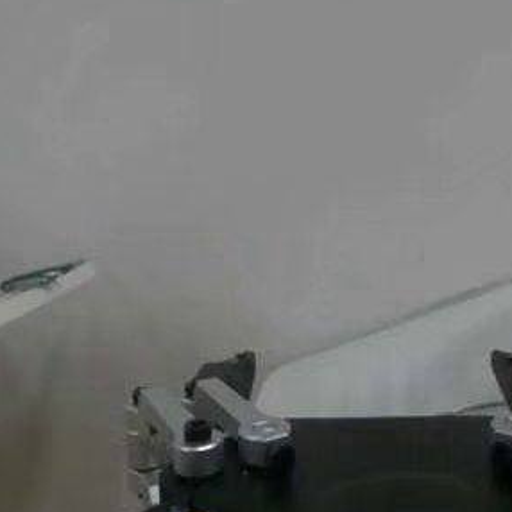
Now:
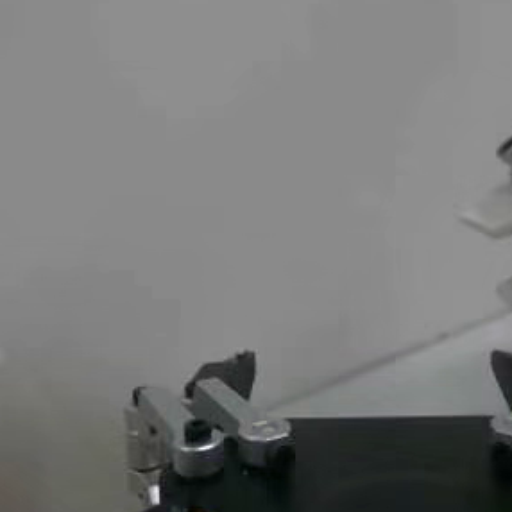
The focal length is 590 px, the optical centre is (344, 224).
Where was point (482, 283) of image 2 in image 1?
out of view
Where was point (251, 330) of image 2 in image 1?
[330, 262]
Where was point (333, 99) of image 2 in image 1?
[420, 29]
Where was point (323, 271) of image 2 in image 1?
[403, 205]
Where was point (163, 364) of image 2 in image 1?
[244, 292]
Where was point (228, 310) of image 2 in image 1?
[308, 241]
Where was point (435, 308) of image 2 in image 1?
out of view
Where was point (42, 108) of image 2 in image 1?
[134, 37]
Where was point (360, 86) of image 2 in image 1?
[448, 16]
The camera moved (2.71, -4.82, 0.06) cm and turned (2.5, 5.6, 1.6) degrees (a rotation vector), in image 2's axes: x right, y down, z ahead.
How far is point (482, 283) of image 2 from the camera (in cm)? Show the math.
Same point in image 1: out of view, so can't triangulate
Estimated depth ≈ 70.6 cm
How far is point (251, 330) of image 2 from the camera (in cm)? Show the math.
Same point in image 1: (330, 262)
Lens distortion: small
With the camera's turn undone = (330, 262) rotated by (-2.5, -5.6, -1.6) degrees = (273, 290)
Disparity in y = 290 - 330 = -40 px
Pixels from centre = 290 - 224 = 66 px
Depth = (focal length * move down - pixels from centre * move ahead) / disparity = (590 * (-4.82) - 66 * 0.06) / (-40) = (-2843.8 - 3.96) / (-40) = -2847.76 / (-40) = 71.2 cm
